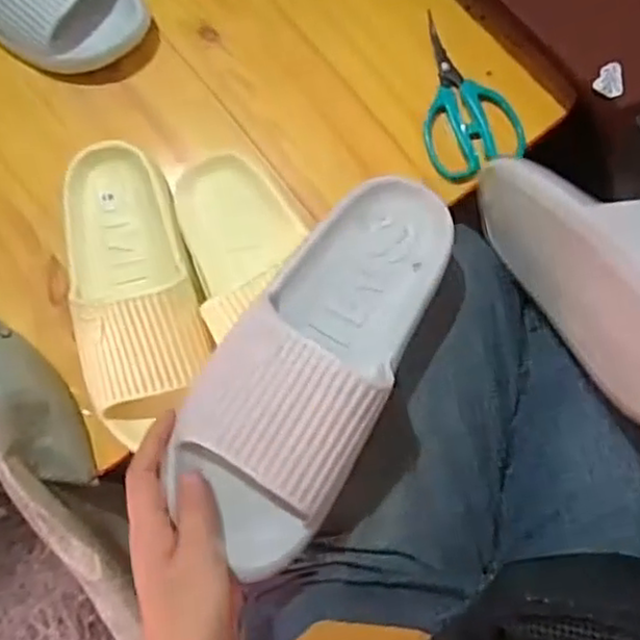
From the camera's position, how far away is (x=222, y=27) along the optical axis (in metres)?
0.66

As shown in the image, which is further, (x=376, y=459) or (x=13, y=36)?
(x=13, y=36)

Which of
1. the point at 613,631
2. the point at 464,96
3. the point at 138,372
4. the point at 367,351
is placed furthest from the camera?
the point at 464,96

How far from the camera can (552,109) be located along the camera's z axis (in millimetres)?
629

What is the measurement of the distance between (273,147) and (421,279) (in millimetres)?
224

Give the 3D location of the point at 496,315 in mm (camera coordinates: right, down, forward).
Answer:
(143, -3, 567)

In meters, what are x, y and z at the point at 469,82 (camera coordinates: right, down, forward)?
(0.136, -0.212, 0.637)

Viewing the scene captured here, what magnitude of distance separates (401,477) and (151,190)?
315 mm

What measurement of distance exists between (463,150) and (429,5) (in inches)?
5.82

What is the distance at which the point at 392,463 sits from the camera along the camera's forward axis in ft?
1.62

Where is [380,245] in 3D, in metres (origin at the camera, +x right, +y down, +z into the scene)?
(0.044, -0.053, 0.507)

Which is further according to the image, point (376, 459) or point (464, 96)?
point (464, 96)

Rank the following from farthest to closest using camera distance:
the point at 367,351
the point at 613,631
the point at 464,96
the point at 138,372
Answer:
the point at 464,96 > the point at 138,372 > the point at 367,351 > the point at 613,631

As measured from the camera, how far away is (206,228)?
594mm

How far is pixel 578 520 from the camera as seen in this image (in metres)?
0.49

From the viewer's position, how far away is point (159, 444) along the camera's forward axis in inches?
17.69

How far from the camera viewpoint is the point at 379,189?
518 millimetres

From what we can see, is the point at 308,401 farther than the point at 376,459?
No

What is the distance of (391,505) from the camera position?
1.588ft

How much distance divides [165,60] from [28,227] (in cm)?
19.1

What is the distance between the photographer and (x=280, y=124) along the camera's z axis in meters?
0.65

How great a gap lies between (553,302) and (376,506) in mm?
202

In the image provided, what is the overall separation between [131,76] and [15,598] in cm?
59.6
